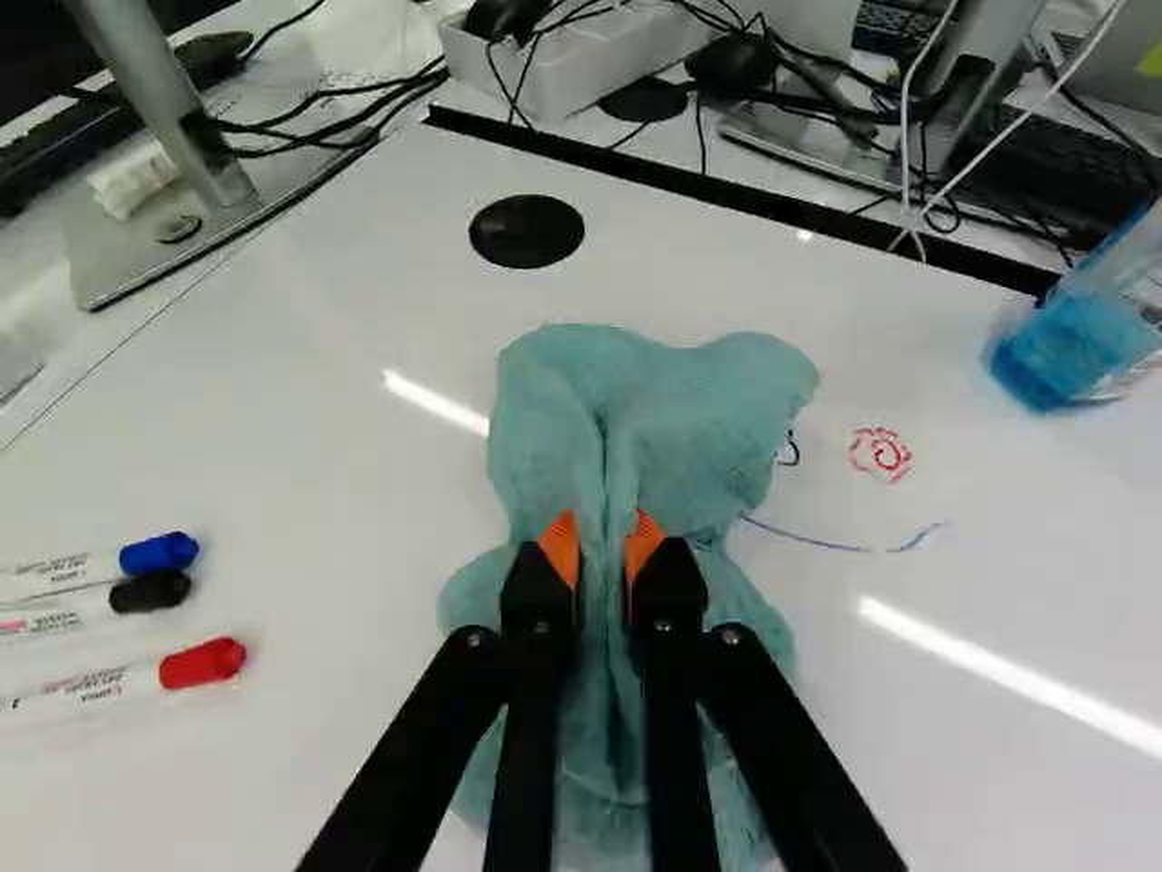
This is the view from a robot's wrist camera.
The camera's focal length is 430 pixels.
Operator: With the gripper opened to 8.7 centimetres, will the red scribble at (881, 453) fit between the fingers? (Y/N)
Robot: Y.
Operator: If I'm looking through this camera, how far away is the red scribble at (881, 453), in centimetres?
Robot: 24.7 centimetres.
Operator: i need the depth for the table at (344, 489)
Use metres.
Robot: 0.235 metres.
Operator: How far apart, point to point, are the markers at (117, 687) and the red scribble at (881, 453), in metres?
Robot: 0.385 metres.
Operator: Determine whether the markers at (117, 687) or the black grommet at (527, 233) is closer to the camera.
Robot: The markers.
